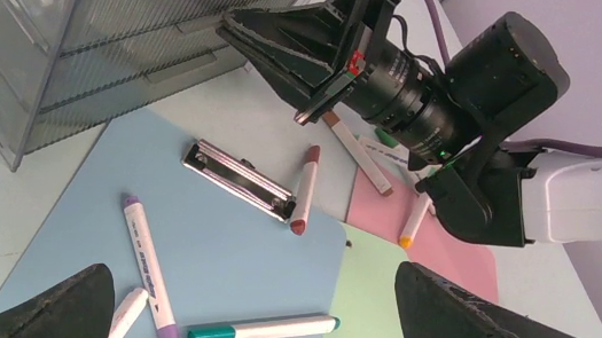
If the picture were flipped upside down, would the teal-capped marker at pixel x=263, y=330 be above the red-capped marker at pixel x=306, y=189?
yes
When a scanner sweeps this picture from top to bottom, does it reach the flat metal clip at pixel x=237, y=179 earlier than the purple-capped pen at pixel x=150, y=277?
yes
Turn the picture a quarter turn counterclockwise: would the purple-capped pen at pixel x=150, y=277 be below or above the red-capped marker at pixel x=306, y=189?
below
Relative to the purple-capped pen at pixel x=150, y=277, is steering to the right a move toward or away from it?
away from
